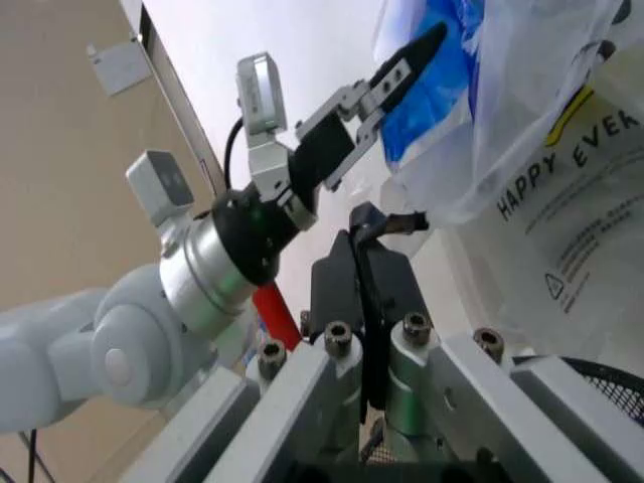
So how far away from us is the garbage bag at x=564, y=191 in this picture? I'd say 12.7 in.
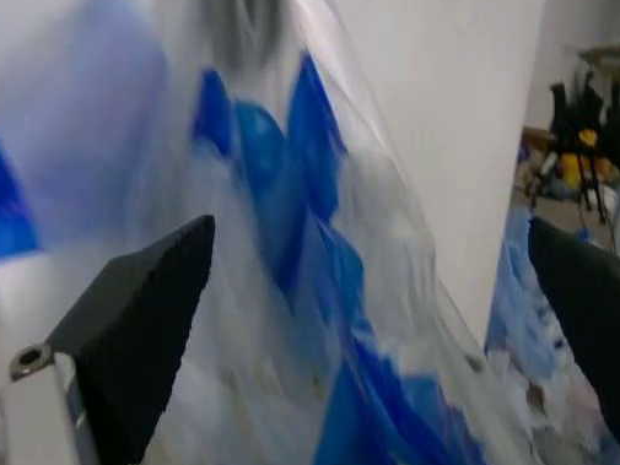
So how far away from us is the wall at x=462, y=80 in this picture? I'd say 18.6 in.
